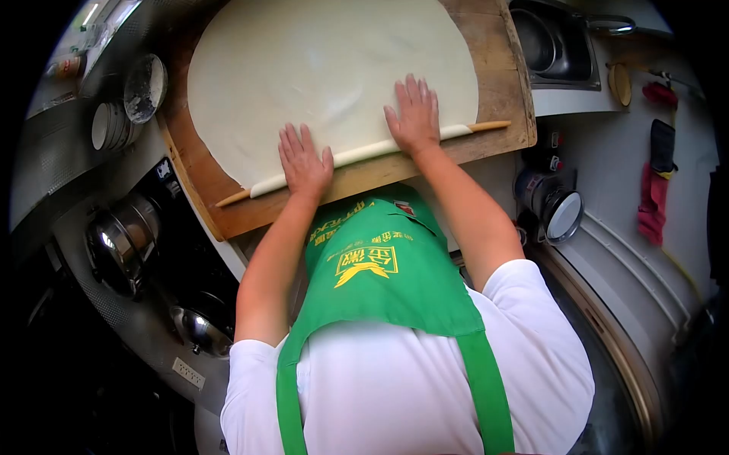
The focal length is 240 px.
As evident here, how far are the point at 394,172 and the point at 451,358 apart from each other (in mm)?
445

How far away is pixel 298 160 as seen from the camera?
18.54 inches

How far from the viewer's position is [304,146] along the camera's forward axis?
0.473 m

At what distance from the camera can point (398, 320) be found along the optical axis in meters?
0.197

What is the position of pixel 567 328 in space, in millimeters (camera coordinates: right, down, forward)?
(199, 100, 149)

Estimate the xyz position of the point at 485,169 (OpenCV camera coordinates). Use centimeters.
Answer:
(82.3, -39.4, 141.1)

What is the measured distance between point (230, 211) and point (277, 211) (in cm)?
14.9

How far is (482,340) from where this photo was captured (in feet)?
0.586

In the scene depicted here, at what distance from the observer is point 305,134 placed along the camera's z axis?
18.54 inches

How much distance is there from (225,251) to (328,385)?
0.681 metres

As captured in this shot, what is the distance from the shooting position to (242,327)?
0.295m

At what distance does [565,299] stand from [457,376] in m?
1.474

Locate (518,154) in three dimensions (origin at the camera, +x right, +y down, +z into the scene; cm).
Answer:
(102.1, -48.6, 125.8)

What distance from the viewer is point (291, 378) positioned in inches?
7.68

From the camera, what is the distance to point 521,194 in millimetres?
1318

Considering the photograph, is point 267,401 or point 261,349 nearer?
point 267,401

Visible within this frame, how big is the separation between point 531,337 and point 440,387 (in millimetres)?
93

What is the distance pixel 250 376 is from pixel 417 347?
187 mm

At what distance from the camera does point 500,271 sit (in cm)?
24.8
